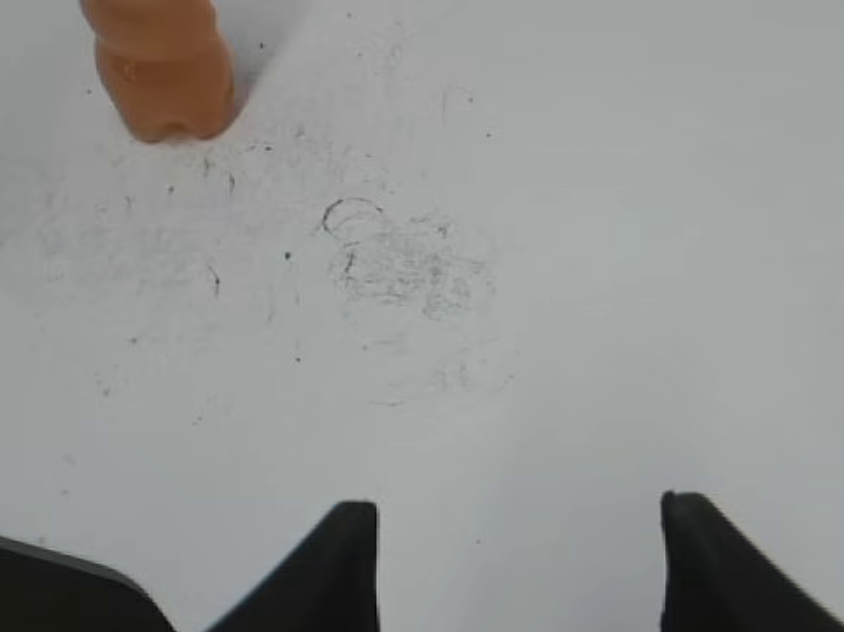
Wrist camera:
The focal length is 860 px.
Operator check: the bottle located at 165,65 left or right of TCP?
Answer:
Left
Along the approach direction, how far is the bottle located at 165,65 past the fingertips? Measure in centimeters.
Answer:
31.9 cm
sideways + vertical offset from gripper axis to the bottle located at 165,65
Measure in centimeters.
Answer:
15.5 cm left; 4.4 cm up
